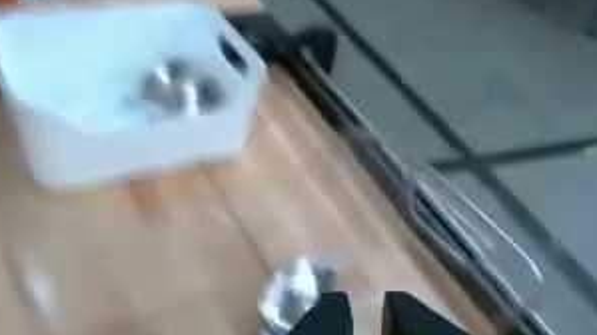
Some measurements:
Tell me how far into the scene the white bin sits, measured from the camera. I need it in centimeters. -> 56.3
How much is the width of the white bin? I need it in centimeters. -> 19.5
